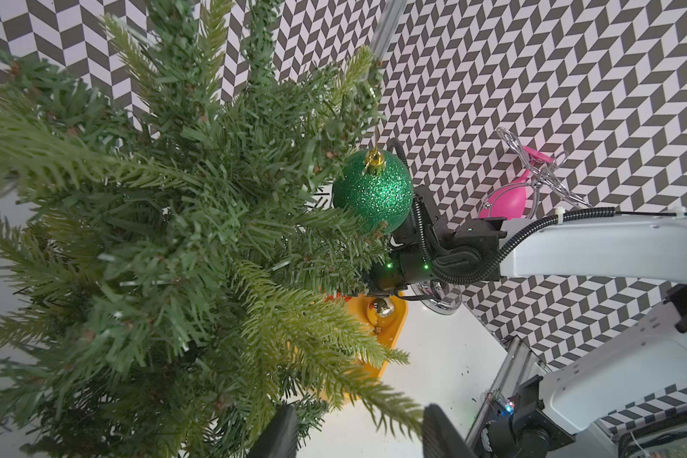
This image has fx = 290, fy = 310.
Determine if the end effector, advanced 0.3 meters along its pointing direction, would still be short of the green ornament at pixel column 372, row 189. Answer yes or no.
no
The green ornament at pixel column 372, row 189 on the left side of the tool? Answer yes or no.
no
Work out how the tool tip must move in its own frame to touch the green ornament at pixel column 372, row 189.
0.019 meters to the right; 0.035 meters up; 0.116 meters forward
